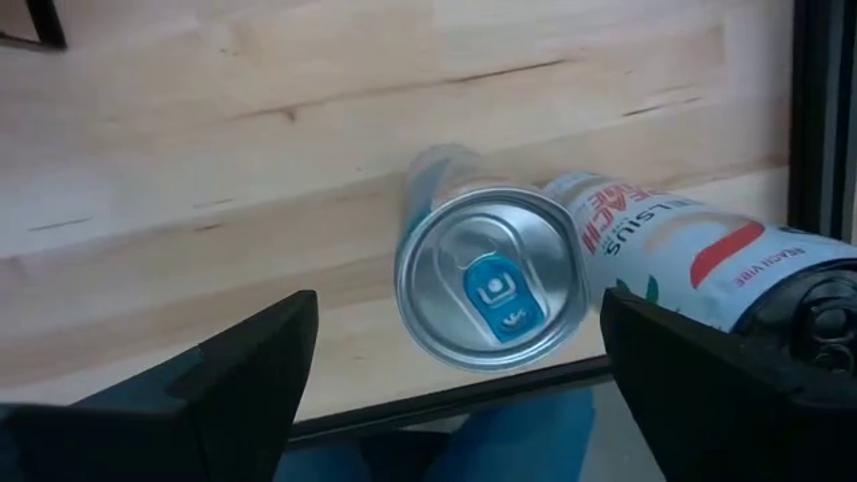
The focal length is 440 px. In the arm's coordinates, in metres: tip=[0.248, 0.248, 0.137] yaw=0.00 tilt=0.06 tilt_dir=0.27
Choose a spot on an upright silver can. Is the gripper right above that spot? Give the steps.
Upright silver can: pixel (494, 273)
Where the gripper would land: (462, 296)
Gap right in the image ≈ 0.008 m
Gap up in the image ≈ 0.007 m
Image right, in the arm's axes = (cos(yaw), sin(yaw)) = (cos(0.00), sin(0.00)) = (1.000, 0.000)
Image up, in the arm's axes = (-sin(yaw), cos(yaw)) = (0.000, 1.000)
Move = gap right × image right + gap up × image up = 0.008 × (1.000, 0.000) + 0.007 × (0.000, 1.000) = (0.008, 0.007) m
New position = tip + move = (0.248, 0.248) + (0.008, 0.007) = (0.256, 0.255) m
Distance to move = √(0.008² + 0.007²) = 0.011 m
Lined up (within 0.02 m)? 0.011 < 0.02, so yes
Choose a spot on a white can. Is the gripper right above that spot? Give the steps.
White can: pixel (670, 248)
Where the gripper would land: (462, 296)
Gap right in the image ≈ 0.069 m
Gap up in the image ≈ 0.006 m
Image right, in the arm's axes = (cos(yaw), sin(yaw)) = (cos(0.00), sin(0.00)) = (1.000, 0.000)
Image up, in the arm's axes = (-sin(yaw), cos(yaw)) = (0.000, 1.000)
Move = gap right × image right + gap up × image up = 0.069 × (1.000, 0.000) + 0.006 × (0.000, 1.000) = (0.069, 0.006) m
New position = tip + move = (0.248, 0.248) + (0.069, 0.006) = (0.317, 0.254) m
Distance to move = √(0.069² + 0.006²) = 0.069 m
Lined up (within 0.02 m)? 0.069 ≥ 0.02, so no
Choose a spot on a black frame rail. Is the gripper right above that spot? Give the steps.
Black frame rail: pixel (817, 109)
Where the gripper would land: (462, 296)
Gap right in the image ≈ 0.207 m
Gap up in the image ≈ 0.044 m
Image right, in the arm's axes = (cos(yaw), sin(yaw)) = (cos(0.00), sin(0.00)) = (1.000, 0.000)
Image up, in the arm's axes = (-sin(yaw), cos(yaw)) = (0.000, 1.000)
Move = gap right × image right + gap up × image up = 0.207 × (1.000, 0.000) + 0.044 × (0.000, 1.000) = (0.207, 0.044) m
New position = tip + move = (0.248, 0.248) + (0.207, 0.044) = (0.455, 0.292) m
Distance to move = √(0.207² + 0.044²) = 0.212 m
Lined up (within 0.02 m)? 0.212 ≥ 0.02, so no
